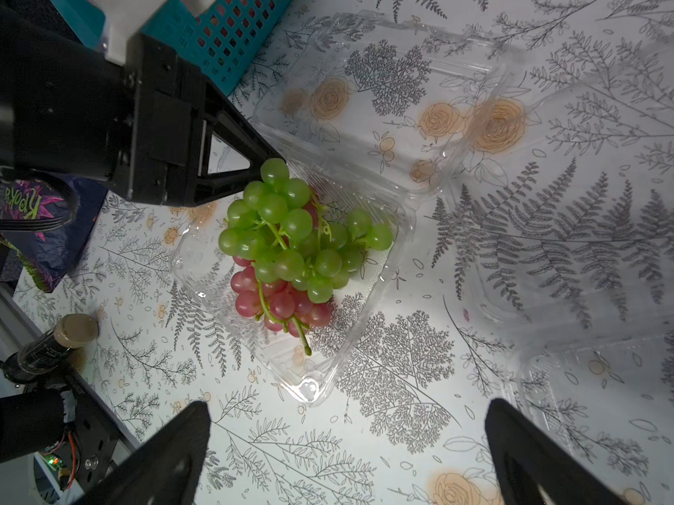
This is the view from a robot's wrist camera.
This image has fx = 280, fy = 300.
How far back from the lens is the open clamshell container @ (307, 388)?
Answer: 23.5 cm
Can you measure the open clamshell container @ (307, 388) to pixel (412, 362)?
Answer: 9.1 cm
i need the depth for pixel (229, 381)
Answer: 26.9 cm
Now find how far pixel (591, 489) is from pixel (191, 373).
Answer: 31.3 cm
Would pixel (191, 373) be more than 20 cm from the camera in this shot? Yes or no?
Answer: Yes
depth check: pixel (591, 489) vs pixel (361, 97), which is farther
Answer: Pixel (361, 97)
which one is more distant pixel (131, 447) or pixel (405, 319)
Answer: Pixel (131, 447)
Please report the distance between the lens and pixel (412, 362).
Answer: 20.4 cm
